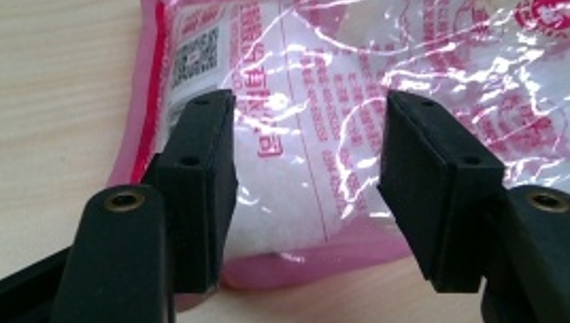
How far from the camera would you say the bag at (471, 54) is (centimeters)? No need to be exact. 16cm
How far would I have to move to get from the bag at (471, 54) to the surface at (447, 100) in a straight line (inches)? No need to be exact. 1in
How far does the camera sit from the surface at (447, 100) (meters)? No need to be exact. 0.16m
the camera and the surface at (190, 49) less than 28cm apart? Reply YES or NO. YES
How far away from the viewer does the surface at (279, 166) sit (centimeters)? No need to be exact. 15cm
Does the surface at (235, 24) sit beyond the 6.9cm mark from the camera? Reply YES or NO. YES
